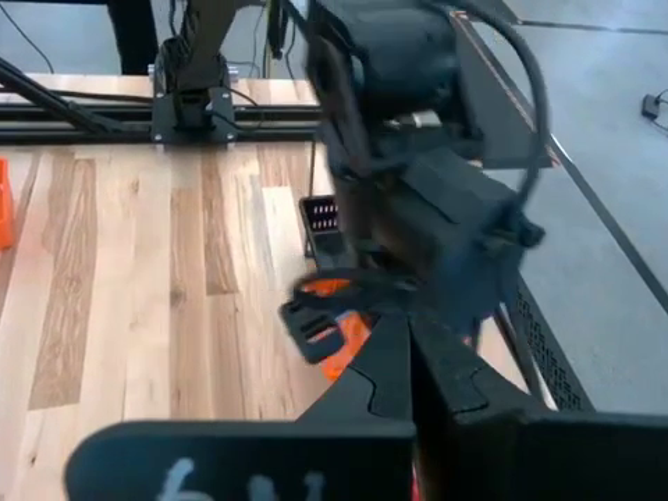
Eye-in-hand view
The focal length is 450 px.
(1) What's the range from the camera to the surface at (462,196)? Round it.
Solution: 21 centimetres.
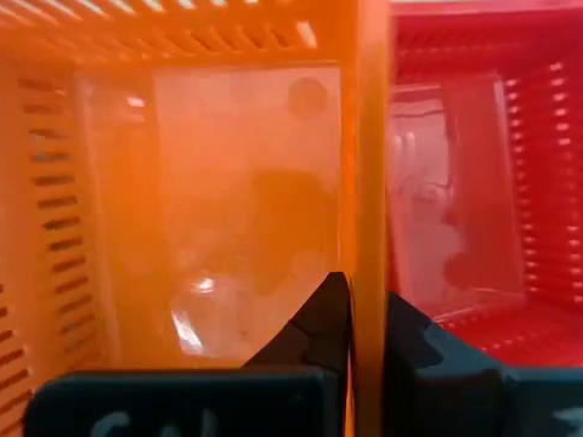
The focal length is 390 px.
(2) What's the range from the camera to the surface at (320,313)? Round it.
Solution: 8 centimetres.
